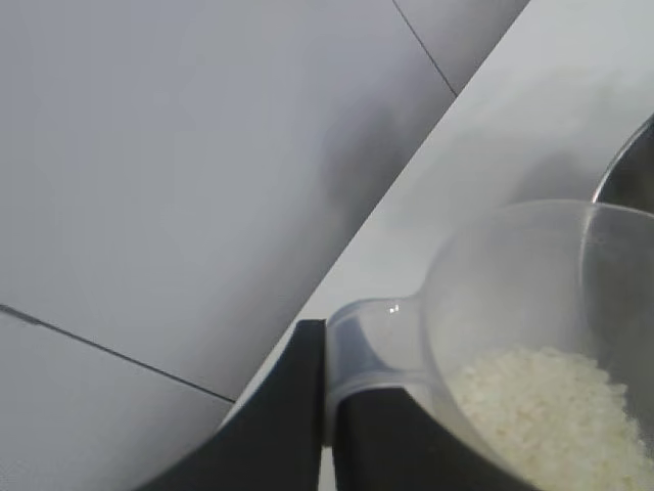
Find the distance between the spot at pixel (139, 324) and the spot at pixel (81, 252). Give it in mm. Number only.
85
Determine the distance from the spot at pixel (108, 216) to the spot at pixel (41, 281). Give it in mm. Number only.
69
what's the gap in depth from the spot at pixel (108, 216) to the spot at pixel (313, 85)
Give it in mm. Number only.
71
How much distance separates the camera from the spot at pixel (139, 324) in mm? Number only.
463
What is the distance between the spot at pixel (313, 85) and the spot at pixel (346, 400), measured point to point in mm? Number only.
439
Please report the distance between the lens and the spot at pixel (572, 193). Give it in mm. Number only.
353
How far away from the viewer does the spot at pixel (41, 281) sit in mm? Number only.
406
Of the spot at pixel (346, 400) and the spot at pixel (81, 252), which lies nearer to the camera?
spot at pixel (346, 400)
